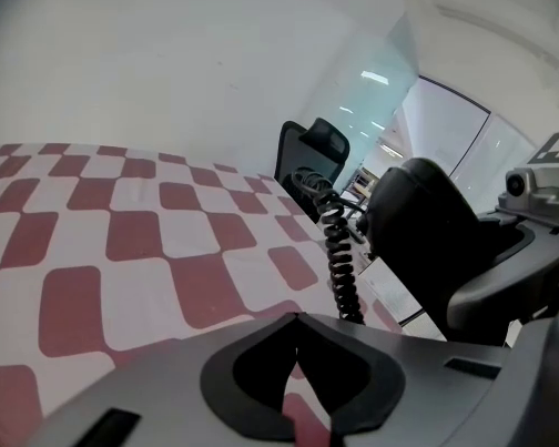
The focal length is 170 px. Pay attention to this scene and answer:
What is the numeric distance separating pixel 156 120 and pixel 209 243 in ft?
2.753

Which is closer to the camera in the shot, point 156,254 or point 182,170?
point 156,254

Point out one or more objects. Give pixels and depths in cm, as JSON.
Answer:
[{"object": "handset", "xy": [429, 229], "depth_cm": 6.0}]

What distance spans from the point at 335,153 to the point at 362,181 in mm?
2080

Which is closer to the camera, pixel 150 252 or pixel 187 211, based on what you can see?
pixel 150 252

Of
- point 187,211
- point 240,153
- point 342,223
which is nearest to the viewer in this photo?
point 342,223

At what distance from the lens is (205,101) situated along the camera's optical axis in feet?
2.384

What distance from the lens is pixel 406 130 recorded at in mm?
2207

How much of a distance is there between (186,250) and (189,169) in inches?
9.38

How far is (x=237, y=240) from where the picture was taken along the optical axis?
0.834 ft

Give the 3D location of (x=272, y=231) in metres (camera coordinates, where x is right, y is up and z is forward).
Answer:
(-0.014, -0.015, 0.317)

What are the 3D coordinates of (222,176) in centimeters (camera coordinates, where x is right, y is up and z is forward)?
(-14.0, 11.4, 39.8)

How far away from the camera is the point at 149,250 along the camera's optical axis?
0.552 feet

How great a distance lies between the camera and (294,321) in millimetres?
96

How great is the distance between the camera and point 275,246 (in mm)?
285

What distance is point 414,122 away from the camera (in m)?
1.957

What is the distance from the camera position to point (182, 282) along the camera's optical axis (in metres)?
0.161

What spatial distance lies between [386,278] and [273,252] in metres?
1.864
